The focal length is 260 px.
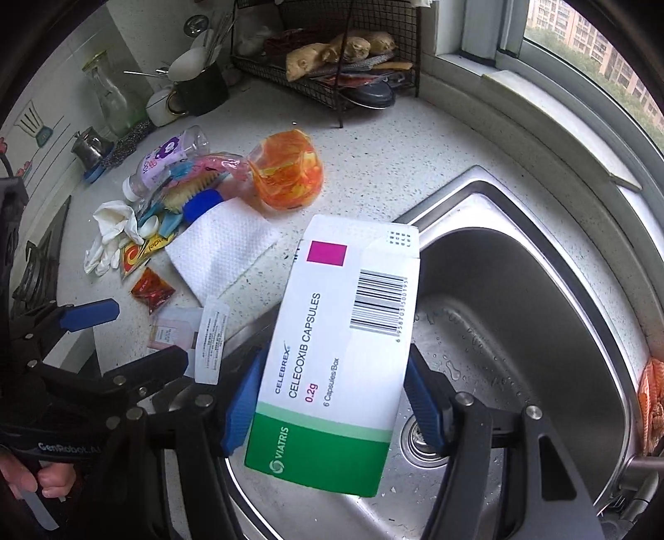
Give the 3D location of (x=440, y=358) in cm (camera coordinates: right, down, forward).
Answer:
(16.3, 11.7, 35.0)

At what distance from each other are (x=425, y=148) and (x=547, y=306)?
0.765 feet

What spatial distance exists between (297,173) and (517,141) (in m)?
0.28

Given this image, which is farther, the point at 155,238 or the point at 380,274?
the point at 155,238

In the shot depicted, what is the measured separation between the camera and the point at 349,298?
0.11 metres

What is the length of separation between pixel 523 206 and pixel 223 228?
0.32m

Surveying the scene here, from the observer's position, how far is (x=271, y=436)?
0.279ft

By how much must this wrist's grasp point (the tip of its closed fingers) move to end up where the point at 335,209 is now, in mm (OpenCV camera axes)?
(1, -106, 109)

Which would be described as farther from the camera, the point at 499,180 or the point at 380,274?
the point at 499,180

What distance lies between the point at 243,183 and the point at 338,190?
10.7cm

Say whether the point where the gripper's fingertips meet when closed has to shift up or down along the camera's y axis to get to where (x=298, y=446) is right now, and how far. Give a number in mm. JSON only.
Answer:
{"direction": "down", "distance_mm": 27}

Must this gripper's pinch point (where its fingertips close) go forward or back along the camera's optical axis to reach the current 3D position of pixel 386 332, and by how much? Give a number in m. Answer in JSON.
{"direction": "back", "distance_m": 0.028}

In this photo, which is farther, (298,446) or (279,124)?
(279,124)

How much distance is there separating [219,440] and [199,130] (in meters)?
0.36

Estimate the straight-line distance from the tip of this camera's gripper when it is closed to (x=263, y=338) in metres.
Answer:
0.09

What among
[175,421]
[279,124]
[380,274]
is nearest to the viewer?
[175,421]

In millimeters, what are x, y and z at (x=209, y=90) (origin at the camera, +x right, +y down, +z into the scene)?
(-235, -365, 338)

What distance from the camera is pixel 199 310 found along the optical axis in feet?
0.71

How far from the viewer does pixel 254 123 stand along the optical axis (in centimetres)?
32.5

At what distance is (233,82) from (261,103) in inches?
6.39

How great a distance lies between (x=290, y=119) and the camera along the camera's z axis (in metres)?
0.31

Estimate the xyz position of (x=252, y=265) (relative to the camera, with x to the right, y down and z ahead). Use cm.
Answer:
(-7.4, -1.5, 22.7)

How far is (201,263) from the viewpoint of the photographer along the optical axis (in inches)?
8.89

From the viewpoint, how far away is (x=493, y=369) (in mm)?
324

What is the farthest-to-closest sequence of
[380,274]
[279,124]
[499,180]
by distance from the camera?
[279,124], [499,180], [380,274]

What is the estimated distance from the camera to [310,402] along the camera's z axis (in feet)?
0.30

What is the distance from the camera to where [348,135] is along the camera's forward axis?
0.28 meters
